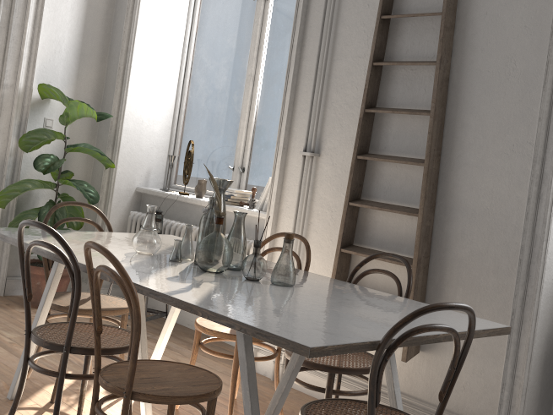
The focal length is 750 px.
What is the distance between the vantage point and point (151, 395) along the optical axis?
2.53m

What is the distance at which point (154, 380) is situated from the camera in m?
2.69

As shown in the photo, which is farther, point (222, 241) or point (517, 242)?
point (517, 242)

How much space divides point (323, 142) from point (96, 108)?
255 centimetres

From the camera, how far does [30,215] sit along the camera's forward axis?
5.69 m

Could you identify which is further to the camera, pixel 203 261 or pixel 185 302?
pixel 203 261

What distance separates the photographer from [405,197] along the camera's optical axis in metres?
3.91

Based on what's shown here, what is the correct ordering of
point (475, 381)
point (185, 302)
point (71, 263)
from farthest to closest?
point (475, 381), point (71, 263), point (185, 302)

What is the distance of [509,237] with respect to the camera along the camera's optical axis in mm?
3465

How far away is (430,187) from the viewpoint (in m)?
3.72

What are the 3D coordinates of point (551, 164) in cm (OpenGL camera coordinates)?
(124, 19, -332)

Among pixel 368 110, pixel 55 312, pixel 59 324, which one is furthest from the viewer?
pixel 55 312

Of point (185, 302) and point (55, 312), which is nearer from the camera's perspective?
point (185, 302)

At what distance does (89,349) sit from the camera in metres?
3.00

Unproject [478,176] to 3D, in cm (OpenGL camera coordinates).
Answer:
(98, 15, -360)

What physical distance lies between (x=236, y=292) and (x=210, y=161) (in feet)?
10.8

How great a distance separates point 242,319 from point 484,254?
1668mm

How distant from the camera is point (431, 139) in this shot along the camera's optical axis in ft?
12.1

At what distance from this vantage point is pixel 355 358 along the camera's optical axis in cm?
342

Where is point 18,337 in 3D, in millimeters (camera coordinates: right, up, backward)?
(-1572, -792, -4722)

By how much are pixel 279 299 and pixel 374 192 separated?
1.50 meters

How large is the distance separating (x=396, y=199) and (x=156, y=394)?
6.13ft

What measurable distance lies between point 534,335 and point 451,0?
5.51ft
